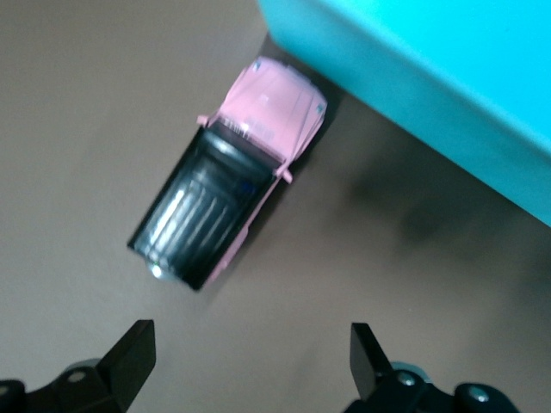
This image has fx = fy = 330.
What's nearer the camera in this picture, the bin wall at column 413, row 95 or the jeep at column 232, row 206?

bin wall

Which one's further back, the surface at column 375, row 80 or the surface at column 281, row 177?

surface at column 281, row 177

Estimate the distance between the camera and the surface at column 226, row 215. (Unit: centimetres)

13.0

What's the range from the camera to the surface at column 295, row 108 (centimetres)?

13.3

